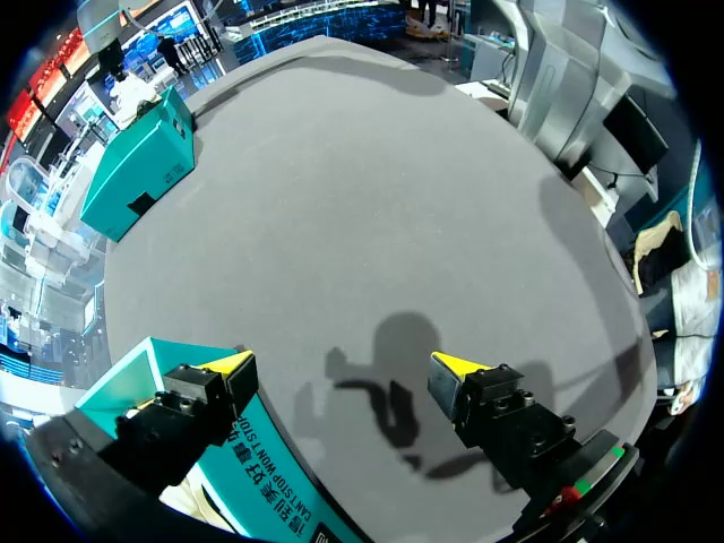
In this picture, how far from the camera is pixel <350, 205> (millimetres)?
314

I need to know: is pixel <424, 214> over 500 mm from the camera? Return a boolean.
False

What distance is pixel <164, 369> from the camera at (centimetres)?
13.1

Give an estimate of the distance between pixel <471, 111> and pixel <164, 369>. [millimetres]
604

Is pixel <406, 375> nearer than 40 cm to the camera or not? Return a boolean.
True

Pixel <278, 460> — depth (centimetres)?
18.4

